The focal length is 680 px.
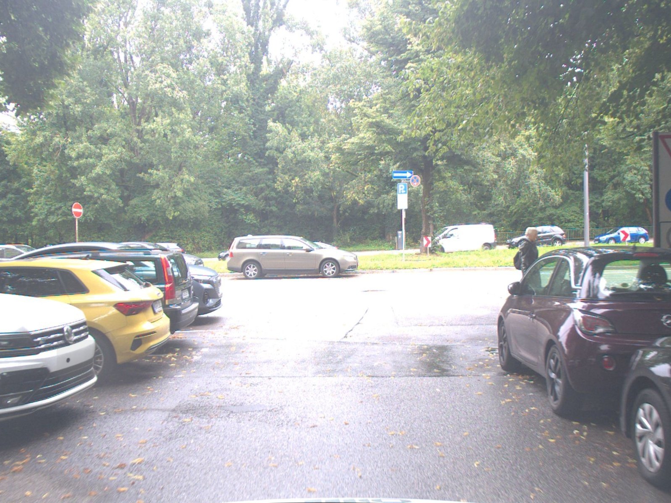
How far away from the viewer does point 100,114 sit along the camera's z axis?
5699 centimetres

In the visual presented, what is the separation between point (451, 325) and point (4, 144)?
190 ft

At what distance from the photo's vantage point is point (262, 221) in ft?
215

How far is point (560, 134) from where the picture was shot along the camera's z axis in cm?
1414

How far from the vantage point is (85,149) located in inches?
2125

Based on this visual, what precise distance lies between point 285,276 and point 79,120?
36.0 meters

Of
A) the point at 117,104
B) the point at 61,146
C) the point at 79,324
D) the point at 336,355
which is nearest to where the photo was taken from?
the point at 79,324

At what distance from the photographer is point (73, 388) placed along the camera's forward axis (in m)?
5.84

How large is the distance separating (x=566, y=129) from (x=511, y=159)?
1793 inches

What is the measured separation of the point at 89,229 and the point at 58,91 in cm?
5130

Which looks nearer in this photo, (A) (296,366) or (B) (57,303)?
(B) (57,303)

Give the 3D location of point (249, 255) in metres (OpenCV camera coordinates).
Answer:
(-3.09, 0.15, 24.29)

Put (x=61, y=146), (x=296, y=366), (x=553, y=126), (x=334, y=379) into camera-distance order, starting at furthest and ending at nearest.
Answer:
(x=61, y=146) → (x=553, y=126) → (x=296, y=366) → (x=334, y=379)

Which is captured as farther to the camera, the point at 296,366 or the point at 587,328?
the point at 296,366

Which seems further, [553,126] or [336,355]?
[553,126]

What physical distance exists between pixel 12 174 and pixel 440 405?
2485 inches

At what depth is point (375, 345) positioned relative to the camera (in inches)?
406

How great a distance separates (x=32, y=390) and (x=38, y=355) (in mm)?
290

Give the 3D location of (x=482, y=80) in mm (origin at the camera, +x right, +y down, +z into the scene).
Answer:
(2156, -2383, 9932)

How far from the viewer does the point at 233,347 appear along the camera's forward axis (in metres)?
10.3

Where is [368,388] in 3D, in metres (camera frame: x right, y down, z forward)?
(0.36, 1.42, 7.40)

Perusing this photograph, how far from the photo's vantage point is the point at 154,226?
5932cm

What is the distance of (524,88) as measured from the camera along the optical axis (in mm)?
8923
